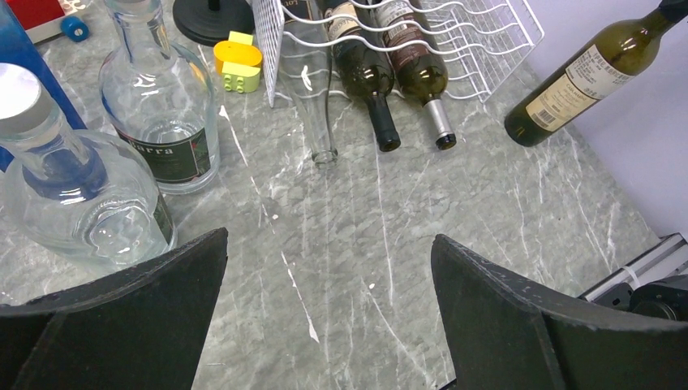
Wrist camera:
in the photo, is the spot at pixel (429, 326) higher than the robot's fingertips no
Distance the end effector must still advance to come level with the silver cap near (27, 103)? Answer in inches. 2.2 inches
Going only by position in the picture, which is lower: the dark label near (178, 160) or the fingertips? the fingertips
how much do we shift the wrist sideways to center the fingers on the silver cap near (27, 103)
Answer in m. 0.145 metres left
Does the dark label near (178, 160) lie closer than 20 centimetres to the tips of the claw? no
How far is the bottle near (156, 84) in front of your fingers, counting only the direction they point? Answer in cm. 16.8 centimetres
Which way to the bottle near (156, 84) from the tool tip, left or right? left
